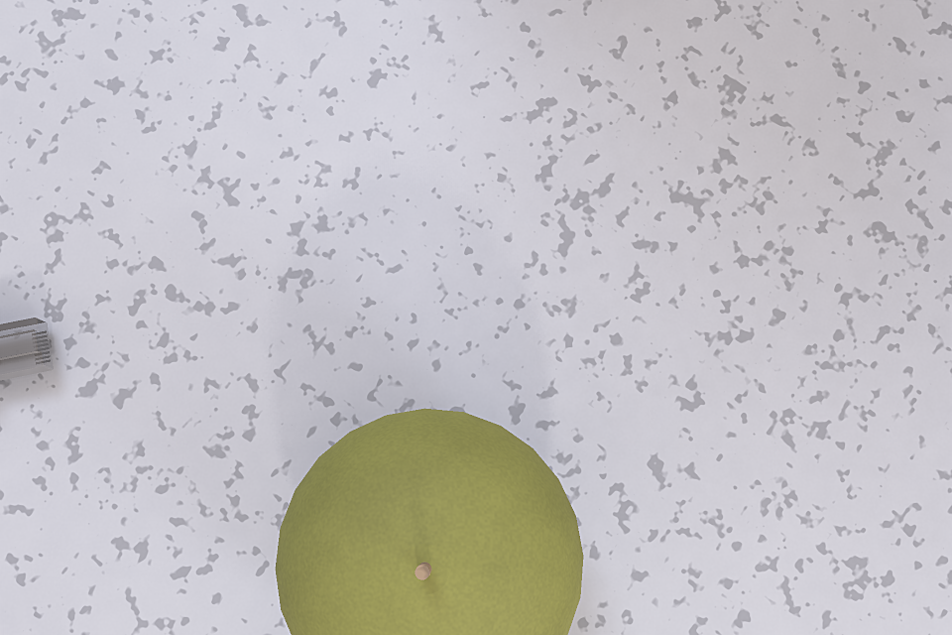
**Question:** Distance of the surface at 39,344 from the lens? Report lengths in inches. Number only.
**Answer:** 9.8

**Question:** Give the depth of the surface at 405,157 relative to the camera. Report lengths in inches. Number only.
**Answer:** 10.5

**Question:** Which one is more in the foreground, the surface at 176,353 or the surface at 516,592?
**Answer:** surface at 516,592

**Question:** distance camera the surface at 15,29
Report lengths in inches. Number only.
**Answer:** 10.7

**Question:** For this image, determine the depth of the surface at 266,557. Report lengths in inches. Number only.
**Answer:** 9.9

